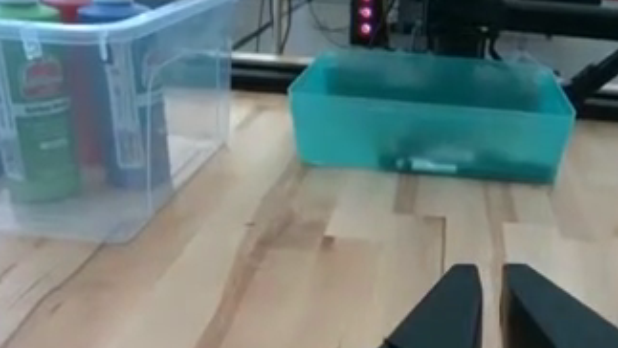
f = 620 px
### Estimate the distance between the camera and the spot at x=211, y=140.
23.2 in, roughly.

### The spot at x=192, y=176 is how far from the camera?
It's about 21.7 in away.

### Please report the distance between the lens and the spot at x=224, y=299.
The camera is 15.3 in from the spot at x=224, y=299.

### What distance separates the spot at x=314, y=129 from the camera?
Looks like 22.1 in.

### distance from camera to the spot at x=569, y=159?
That's 23.0 in.

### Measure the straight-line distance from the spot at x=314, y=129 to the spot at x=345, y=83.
Approximately 6.2 in.

